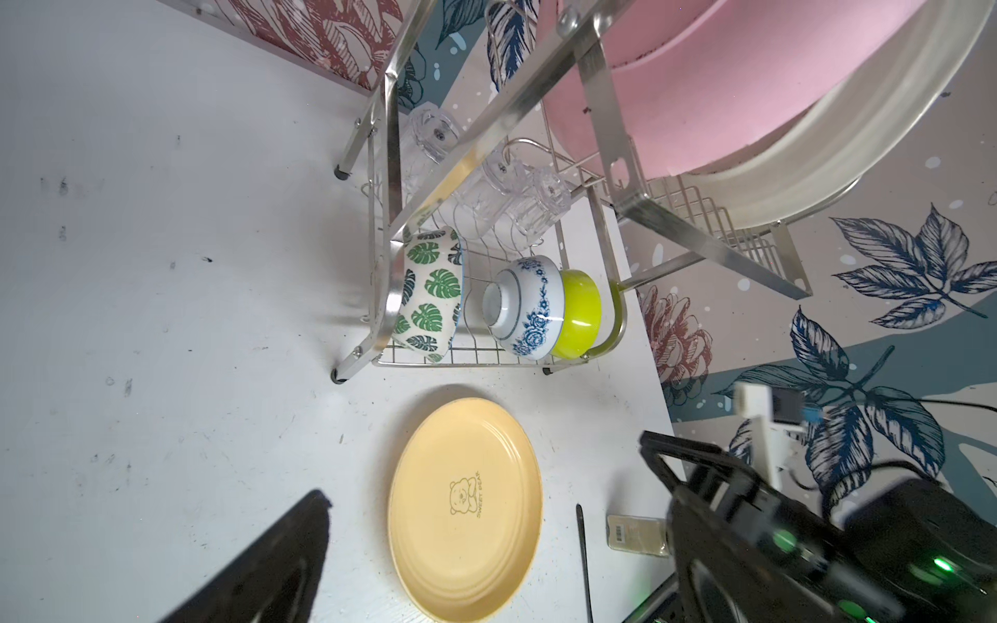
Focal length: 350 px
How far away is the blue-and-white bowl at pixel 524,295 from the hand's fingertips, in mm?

279 mm

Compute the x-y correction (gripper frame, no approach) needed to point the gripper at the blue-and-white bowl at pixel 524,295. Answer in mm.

right: 33 mm, down: 69 mm

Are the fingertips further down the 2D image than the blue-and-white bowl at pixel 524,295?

yes

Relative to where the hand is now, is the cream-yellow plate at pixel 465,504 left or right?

left

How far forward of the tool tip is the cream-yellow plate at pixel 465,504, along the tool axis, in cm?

19.2 cm

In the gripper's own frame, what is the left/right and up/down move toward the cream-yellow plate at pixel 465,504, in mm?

left: 31 mm, down: 272 mm

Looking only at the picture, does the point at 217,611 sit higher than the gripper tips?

no

